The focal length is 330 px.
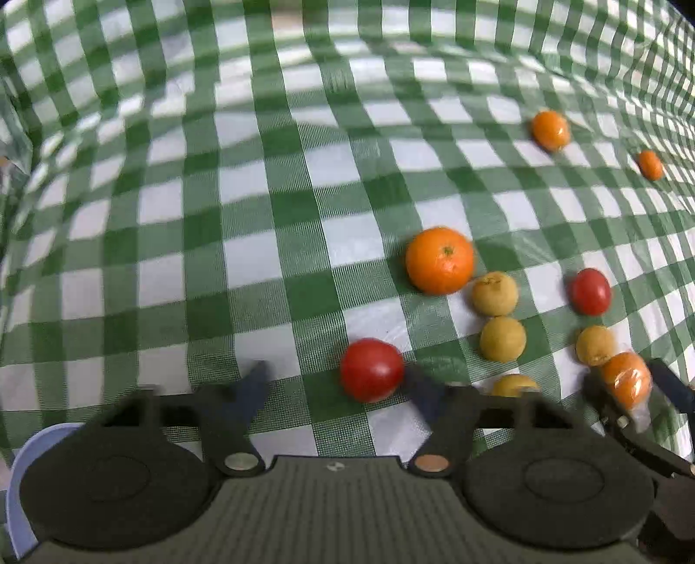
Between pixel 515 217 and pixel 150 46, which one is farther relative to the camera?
pixel 150 46

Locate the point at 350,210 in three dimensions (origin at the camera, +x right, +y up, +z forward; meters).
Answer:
(0.008, 0.050, 0.197)

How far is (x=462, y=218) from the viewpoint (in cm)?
19.6

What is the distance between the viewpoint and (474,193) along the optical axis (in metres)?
0.20

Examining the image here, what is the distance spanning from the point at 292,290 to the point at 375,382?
0.225 feet

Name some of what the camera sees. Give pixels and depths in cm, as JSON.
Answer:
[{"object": "red tomato", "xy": [372, 370], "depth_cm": 14.4}, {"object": "green-checked cloth", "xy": [261, 217], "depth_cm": 19.4}]

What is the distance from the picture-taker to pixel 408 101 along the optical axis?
0.799 ft

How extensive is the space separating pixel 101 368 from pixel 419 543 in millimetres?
195

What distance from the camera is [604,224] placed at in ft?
0.67

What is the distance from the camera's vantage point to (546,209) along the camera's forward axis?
20.3 centimetres

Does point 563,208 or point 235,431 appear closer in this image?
point 235,431

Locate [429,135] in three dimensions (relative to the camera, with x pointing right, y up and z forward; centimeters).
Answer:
(7.1, 12.1, 22.6)

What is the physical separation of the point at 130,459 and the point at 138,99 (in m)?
0.35

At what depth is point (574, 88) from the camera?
262mm

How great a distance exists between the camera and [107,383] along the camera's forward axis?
0.497 feet

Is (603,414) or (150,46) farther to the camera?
(150,46)

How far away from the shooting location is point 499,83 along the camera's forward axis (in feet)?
0.83

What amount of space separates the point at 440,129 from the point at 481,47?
214 mm
